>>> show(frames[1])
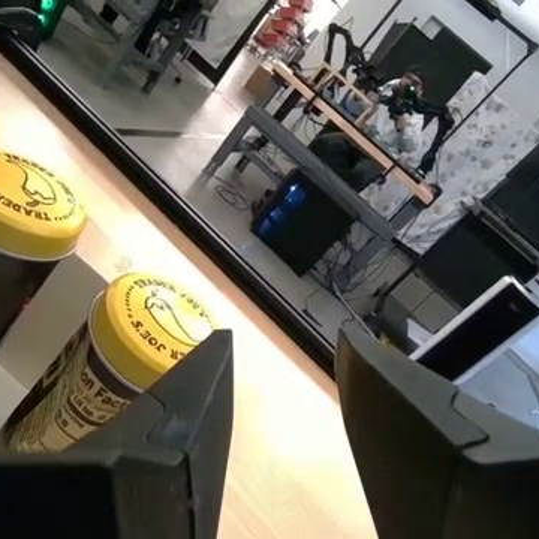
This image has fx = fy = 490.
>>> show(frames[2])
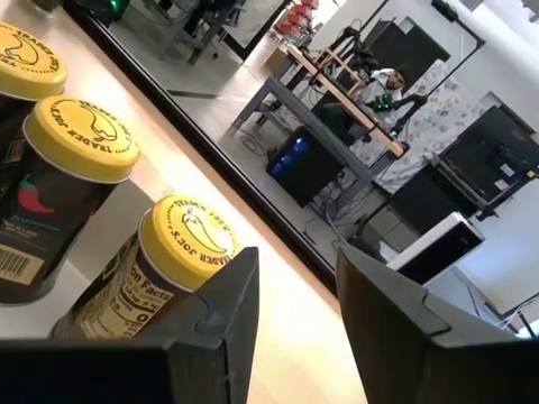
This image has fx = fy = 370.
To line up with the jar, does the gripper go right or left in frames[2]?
Left
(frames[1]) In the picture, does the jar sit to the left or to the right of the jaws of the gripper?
Left
